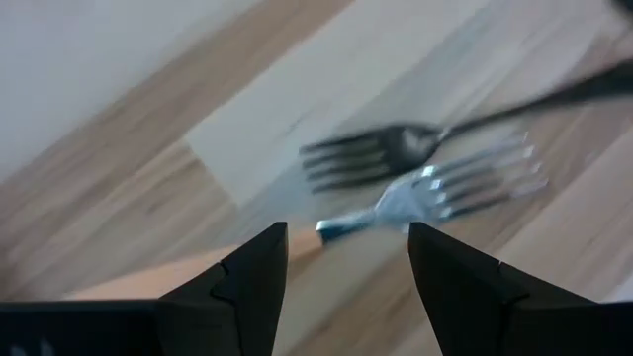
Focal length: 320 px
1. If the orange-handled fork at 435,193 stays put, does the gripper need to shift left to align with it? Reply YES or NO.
NO
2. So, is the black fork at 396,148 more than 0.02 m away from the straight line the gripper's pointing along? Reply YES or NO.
YES
